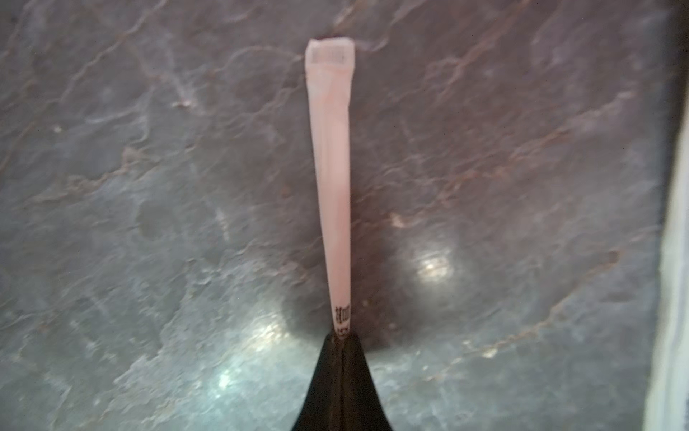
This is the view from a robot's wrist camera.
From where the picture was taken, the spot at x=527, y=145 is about 0.080 m away.
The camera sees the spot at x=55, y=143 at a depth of 0.085 m.
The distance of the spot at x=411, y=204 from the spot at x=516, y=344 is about 0.069 m.
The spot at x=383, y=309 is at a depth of 0.094 m.
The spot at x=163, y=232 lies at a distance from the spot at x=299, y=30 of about 0.081 m.
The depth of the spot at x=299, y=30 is 0.075 m.
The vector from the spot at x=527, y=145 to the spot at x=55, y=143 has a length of 0.162 m.
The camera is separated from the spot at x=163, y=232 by 0.090 m.
